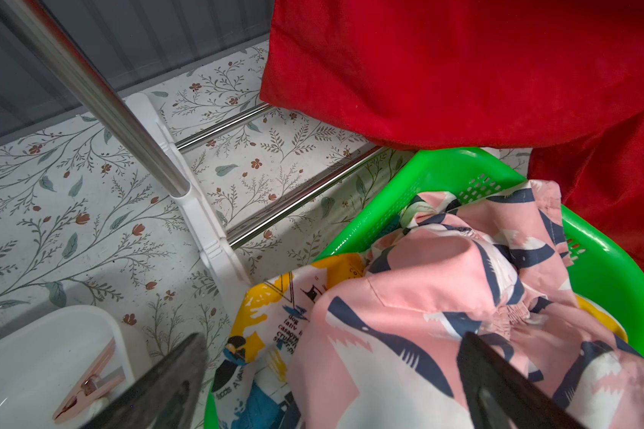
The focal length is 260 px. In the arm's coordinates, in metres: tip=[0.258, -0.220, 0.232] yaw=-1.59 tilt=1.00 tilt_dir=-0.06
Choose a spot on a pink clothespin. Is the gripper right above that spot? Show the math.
Pink clothespin: pixel (88, 389)
Where the gripper would land: (327, 348)
Error right in the image: about -0.219 m
Error up in the image: about -0.027 m
Image right, in the arm's axes = (cos(yaw), sin(yaw)) = (cos(-1.59), sin(-1.59)) = (-0.019, -1.000)
Image up, in the arm's axes = (-sin(yaw), cos(yaw)) = (1.000, -0.019)
Move = error right * image right + error up * image up = -0.219 * (-0.019, -1.000) + (-0.027) * (1.000, -0.019) = (-0.023, 0.220) m
Goal = tip + move = (0.258, -0.220) + (-0.023, 0.220) = (0.235, 0.000) m
Length of the move = sqrt((-0.023)^2 + 0.220^2) = 0.221 m
Lined up (within 0.02 m)? 0.221 >= 0.02, so no
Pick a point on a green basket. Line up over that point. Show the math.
Green basket: pixel (467, 173)
Where the gripper would land: (327, 348)
Error right in the image: about 0.174 m
Error up in the image: about 0.177 m
Image right, in the arm's axes = (cos(yaw), sin(yaw)) = (cos(-1.59), sin(-1.59)) = (-0.019, -1.000)
Image up, in the arm's axes = (-sin(yaw), cos(yaw)) = (1.000, -0.019)
Move = error right * image right + error up * image up = 0.174 * (-0.019, -1.000) + 0.177 * (1.000, -0.019) = (0.174, -0.177) m
Goal = tip + move = (0.258, -0.220) + (0.174, -0.177) = (0.432, -0.397) m
Length of the move = sqrt(0.174^2 + (-0.177)^2) = 0.248 m
Lined up before moving (within 0.02 m)? 0.248 >= 0.02, so no
